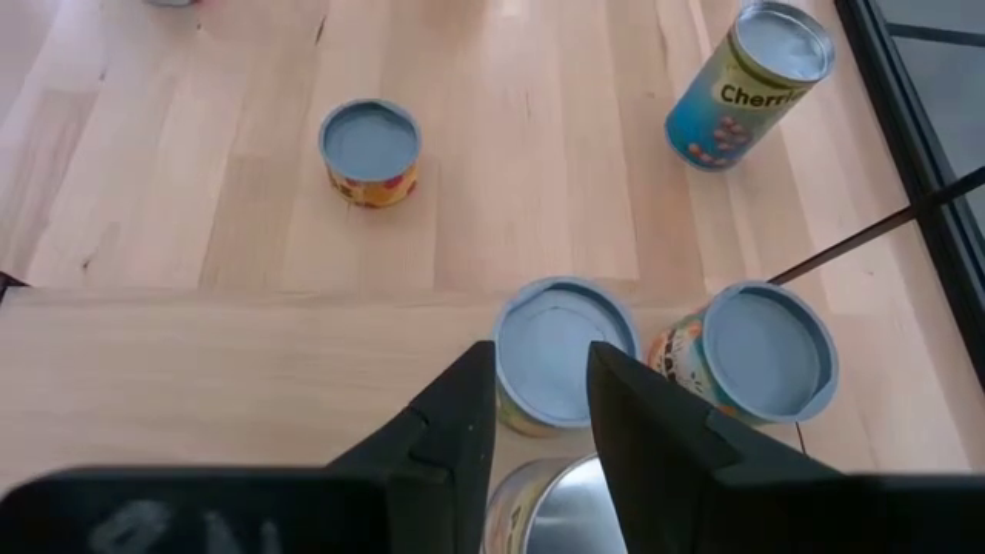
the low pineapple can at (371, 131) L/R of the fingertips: Left
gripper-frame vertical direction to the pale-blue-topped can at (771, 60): Up
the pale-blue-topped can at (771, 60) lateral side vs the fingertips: Right
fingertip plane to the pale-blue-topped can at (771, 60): 9.3 inches
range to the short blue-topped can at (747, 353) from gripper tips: 6.1 inches
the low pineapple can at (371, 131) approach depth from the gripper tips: 9.5 inches
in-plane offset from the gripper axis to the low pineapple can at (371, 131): 3.6 inches to the left, then 1.2 inches up
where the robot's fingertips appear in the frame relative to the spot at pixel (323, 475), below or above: Above
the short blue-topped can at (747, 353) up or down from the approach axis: Down
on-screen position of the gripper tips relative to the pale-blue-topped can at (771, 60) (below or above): Below
